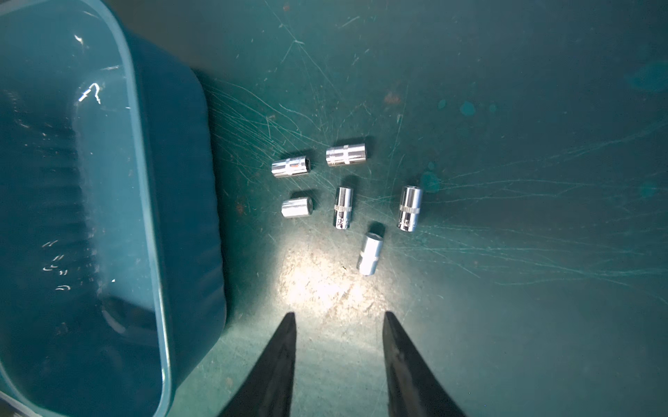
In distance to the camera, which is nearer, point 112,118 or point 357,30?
point 357,30

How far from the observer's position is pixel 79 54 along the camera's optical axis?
0.569 ft

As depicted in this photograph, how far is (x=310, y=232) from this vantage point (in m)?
0.173

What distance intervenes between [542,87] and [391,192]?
9.9cm

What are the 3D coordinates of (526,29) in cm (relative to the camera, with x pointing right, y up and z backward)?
(10.9, 9.0, -13.1)

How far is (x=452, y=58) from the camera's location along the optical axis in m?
0.141

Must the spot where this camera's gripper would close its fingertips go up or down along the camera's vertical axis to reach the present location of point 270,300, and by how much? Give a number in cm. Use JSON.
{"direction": "down", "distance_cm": 2.3}

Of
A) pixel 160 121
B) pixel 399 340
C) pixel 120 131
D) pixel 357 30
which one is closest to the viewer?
pixel 399 340

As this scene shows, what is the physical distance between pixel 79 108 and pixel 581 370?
0.412m

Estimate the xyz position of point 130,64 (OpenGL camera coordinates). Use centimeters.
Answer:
(-9.6, 6.1, -11.1)

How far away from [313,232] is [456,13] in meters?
0.156

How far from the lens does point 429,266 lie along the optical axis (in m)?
0.156

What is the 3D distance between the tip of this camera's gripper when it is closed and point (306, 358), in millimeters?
113

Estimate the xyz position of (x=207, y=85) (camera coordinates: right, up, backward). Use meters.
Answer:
(-0.097, 0.084, -0.181)

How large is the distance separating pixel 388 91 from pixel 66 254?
292mm

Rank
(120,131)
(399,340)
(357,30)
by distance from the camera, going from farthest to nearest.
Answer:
1. (120,131)
2. (357,30)
3. (399,340)

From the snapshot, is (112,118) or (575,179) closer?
(575,179)

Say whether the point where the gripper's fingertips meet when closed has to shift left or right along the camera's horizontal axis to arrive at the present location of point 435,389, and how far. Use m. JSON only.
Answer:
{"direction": "right", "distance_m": 0.026}

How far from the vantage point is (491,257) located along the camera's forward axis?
0.479ft

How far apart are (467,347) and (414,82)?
0.165 m

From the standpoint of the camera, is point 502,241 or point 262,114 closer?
point 502,241

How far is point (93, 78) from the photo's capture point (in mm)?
196

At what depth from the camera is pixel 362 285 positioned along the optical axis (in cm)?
16.8

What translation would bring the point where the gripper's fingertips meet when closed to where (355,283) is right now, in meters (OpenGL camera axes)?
(0.016, -0.004, -0.074)

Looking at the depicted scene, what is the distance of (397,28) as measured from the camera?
14.6 cm

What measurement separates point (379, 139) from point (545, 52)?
0.099m

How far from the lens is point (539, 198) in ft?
0.450
